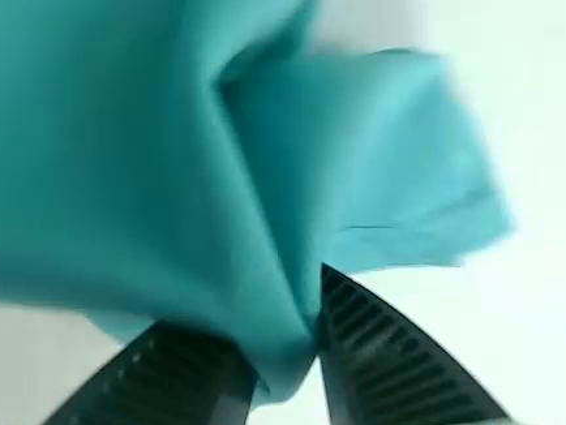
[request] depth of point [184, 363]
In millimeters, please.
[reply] 102 mm.
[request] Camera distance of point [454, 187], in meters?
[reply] 0.207 m.
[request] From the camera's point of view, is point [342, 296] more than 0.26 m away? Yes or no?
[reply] No.
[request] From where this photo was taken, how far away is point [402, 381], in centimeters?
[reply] 9.4 cm.
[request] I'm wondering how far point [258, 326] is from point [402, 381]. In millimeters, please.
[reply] 35 mm.
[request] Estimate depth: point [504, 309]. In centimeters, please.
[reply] 22.5 cm.
